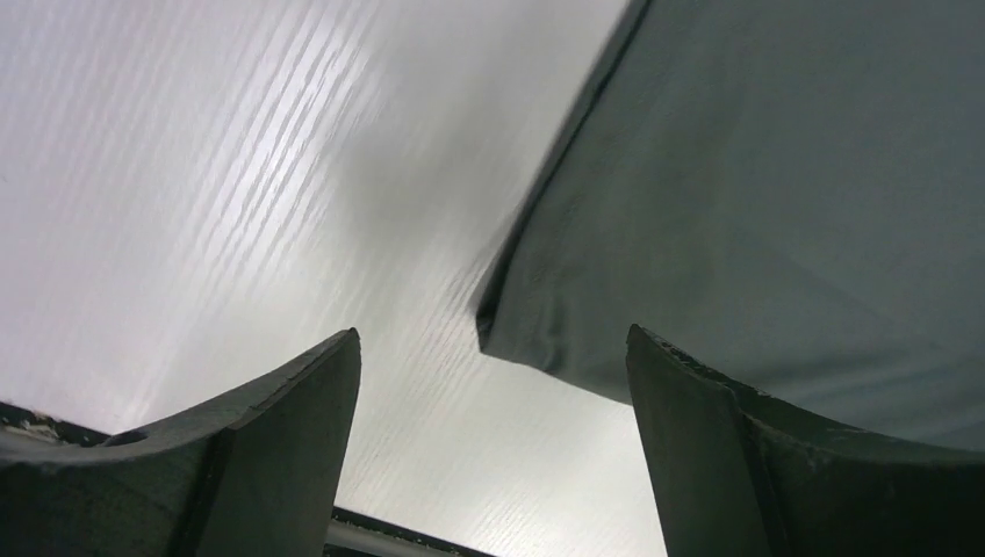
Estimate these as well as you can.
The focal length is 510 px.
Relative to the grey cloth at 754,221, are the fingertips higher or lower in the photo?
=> Lower
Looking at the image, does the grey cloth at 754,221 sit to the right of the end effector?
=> Yes
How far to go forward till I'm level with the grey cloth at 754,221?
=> Approximately 2.7 in
